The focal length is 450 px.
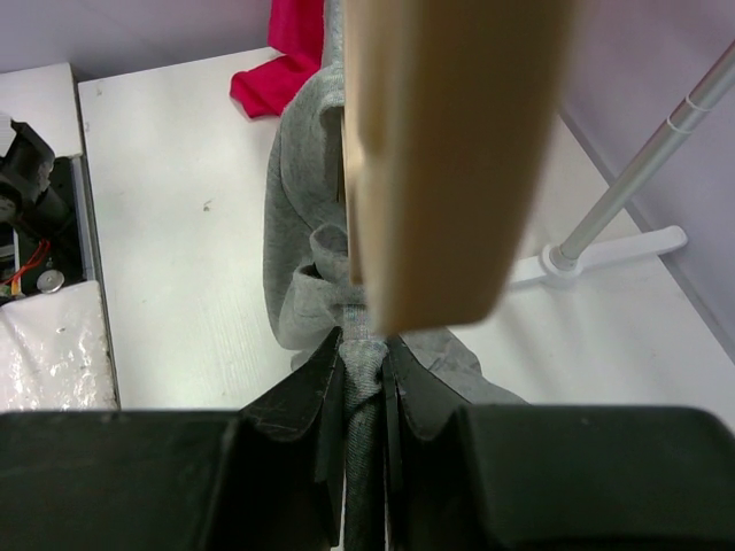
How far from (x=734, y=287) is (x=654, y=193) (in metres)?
0.16

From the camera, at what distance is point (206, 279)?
0.55 m

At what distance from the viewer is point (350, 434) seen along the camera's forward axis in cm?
9.9

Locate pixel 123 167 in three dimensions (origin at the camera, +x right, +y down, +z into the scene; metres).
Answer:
(-0.331, -0.147, 0.619)

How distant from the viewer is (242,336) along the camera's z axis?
0.53 m

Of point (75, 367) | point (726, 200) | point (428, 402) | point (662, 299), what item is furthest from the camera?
point (662, 299)

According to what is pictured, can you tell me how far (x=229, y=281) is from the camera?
55.4cm

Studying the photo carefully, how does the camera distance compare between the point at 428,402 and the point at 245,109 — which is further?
the point at 245,109

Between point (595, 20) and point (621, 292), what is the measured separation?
1.298 feet

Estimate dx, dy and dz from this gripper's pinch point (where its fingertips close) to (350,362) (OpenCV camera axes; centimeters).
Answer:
(-0.3, 0.1, -4.0)

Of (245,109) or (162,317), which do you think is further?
(245,109)

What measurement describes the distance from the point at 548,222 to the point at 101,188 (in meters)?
0.61

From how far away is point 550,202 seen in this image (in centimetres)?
64.4

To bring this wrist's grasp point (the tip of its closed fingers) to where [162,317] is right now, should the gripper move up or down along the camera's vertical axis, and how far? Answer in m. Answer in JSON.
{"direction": "down", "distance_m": 0.031}

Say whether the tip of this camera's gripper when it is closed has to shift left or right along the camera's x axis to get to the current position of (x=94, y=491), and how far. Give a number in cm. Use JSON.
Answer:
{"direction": "left", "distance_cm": 1.8}

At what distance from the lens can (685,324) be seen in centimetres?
57.2

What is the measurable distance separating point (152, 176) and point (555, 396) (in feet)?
1.93

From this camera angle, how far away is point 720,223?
0.56 metres

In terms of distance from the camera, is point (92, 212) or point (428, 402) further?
point (92, 212)

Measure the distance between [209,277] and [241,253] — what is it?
5.0cm

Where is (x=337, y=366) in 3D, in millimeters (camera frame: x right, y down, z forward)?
(-6, 22, 107)

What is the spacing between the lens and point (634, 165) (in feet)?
1.36

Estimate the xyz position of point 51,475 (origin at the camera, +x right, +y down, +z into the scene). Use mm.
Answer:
(-22, 14, 31)

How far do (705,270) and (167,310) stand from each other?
0.69 m

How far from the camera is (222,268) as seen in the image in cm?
56.2

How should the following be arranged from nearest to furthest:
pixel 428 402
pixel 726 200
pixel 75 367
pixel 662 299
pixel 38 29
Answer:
pixel 428 402 < pixel 75 367 < pixel 726 200 < pixel 662 299 < pixel 38 29

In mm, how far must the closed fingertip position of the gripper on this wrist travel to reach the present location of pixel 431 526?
92
